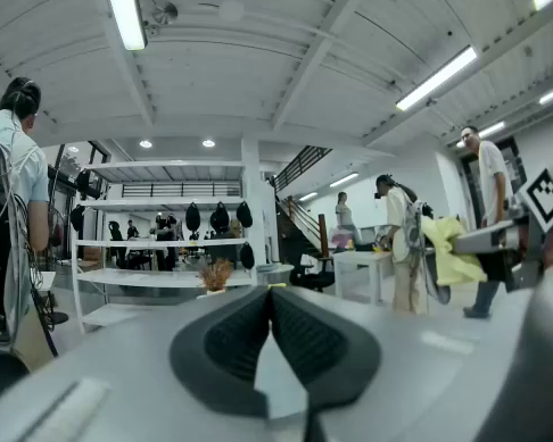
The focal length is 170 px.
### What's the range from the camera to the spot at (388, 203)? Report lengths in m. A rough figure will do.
1.34 m, roughly.

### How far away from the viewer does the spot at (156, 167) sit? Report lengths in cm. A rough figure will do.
Roughly 154 cm from the viewpoint.

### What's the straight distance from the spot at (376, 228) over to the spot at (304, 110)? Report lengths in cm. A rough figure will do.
Estimated: 329 cm.

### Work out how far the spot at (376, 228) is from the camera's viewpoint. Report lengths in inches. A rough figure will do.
Close to 158 in.

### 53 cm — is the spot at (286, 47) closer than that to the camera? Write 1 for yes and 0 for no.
0

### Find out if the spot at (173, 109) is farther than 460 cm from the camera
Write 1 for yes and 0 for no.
0

